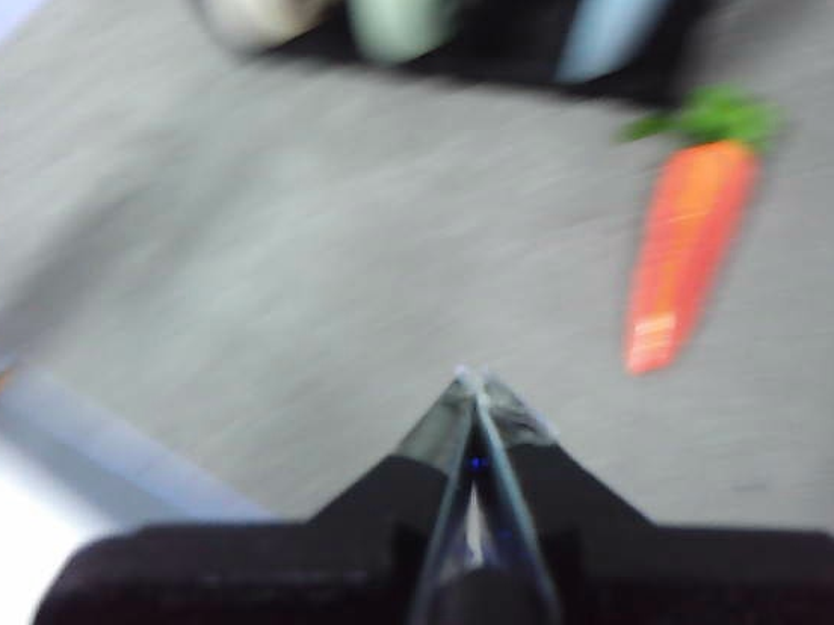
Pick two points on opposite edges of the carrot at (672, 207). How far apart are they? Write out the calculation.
Actual span ≈ 16.0 cm
Endpoints: (622, 335), (720, 88)
Apparent span = sqrt((720 - 622)^2 + (335 - 88)^2) = 266 px
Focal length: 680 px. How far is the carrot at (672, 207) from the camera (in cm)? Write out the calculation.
Distance from the camera = focal length * actual span / apparent span = 680 * 16.0 / 266 = 40.9 cm
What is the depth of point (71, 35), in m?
0.75
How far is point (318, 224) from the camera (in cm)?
49.5
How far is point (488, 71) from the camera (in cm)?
50.2
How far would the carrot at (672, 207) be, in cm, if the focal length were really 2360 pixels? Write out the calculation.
Distance from the camera = focal length * actual span / apparent span = 2360 * 16.0 / 266 = 142.0 cm
